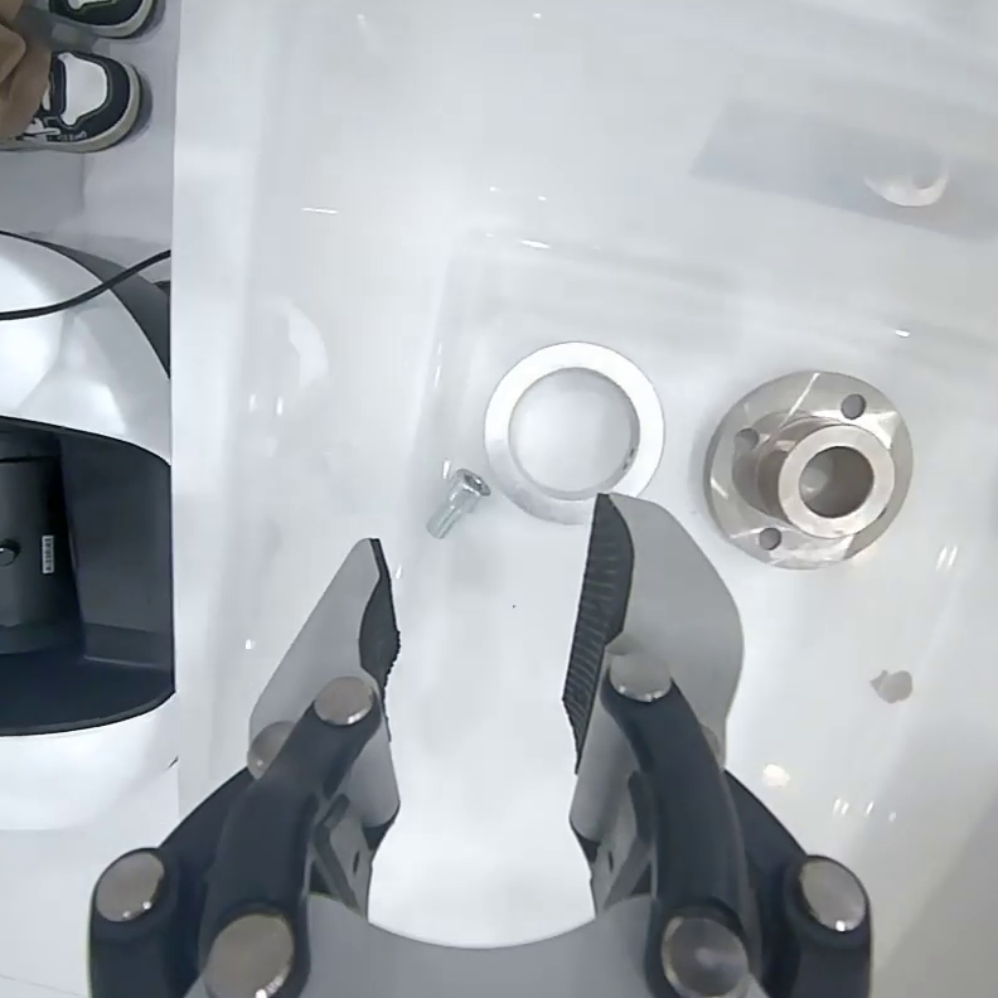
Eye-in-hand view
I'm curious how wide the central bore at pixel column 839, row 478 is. 2.0 centimeters.
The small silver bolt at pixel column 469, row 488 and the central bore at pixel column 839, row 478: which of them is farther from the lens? The small silver bolt.
